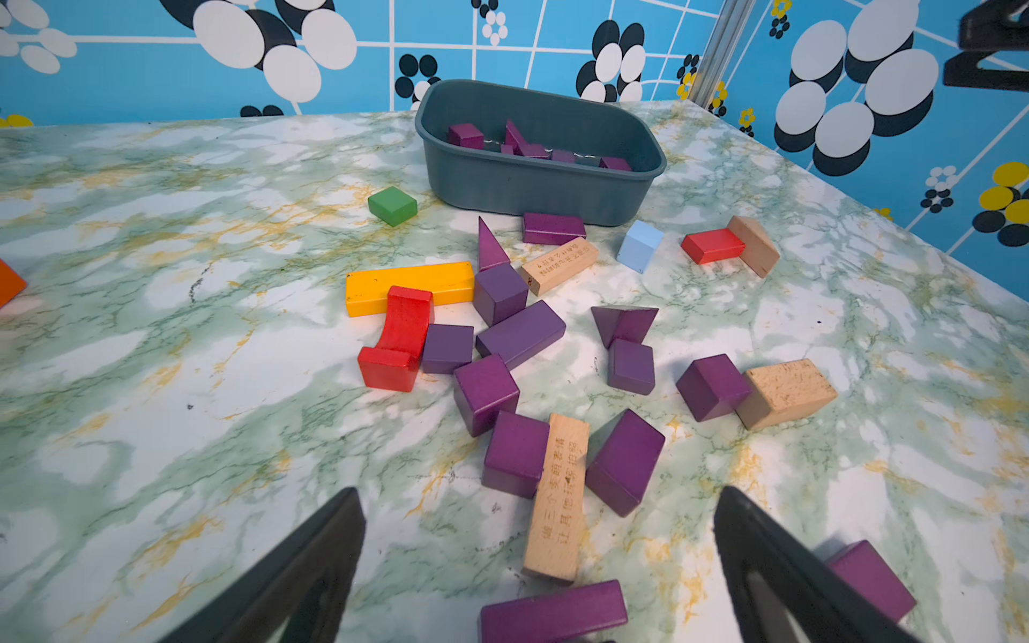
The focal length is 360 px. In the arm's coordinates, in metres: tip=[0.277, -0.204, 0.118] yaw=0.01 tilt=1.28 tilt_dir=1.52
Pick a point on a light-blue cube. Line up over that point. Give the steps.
Light-blue cube: at (645, 237)
Spot straight below the gripper: (493, 589)
Error right in the image ≈ 0.118 m
Error up in the image ≈ 0.243 m
Image right, in the arm's axes = (cos(yaw), sin(yaw)) = (cos(0.01), sin(0.01)) = (1.000, 0.010)
Image up, in the arm's axes = (-sin(yaw), cos(yaw)) = (-0.010, 1.000)
Move = error right * image right + error up * image up = 0.118 * (1.000, 0.010) + 0.243 * (-0.010, 1.000) = (0.116, 0.244) m
New position = tip + move = (0.277, -0.204) + (0.116, 0.244) = (0.393, 0.040) m
Distance to move = sqrt(0.116^2 + 0.244^2) = 0.270 m
Lined up to begin with (within 0.02 m)? 0.270 >= 0.02, so no
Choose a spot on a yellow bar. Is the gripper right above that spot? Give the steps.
Yellow bar: at (448, 279)
Spot straight below the gripper: (493, 589)
Error right in the image ≈ -0.049 m
Error up in the image ≈ 0.177 m
Image right, in the arm's axes = (cos(yaw), sin(yaw)) = (cos(0.01), sin(0.01)) = (1.000, 0.010)
Image up, in the arm's axes = (-sin(yaw), cos(yaw)) = (-0.010, 1.000)
Move = error right * image right + error up * image up = -0.049 * (1.000, 0.010) + 0.177 * (-0.010, 1.000) = (-0.051, 0.177) m
New position = tip + move = (0.277, -0.204) + (-0.051, 0.177) = (0.226, -0.027) m
Distance to move = sqrt((-0.051)^2 + 0.177^2) = 0.184 m
Lined up (within 0.02 m)? 0.184 >= 0.02, so no
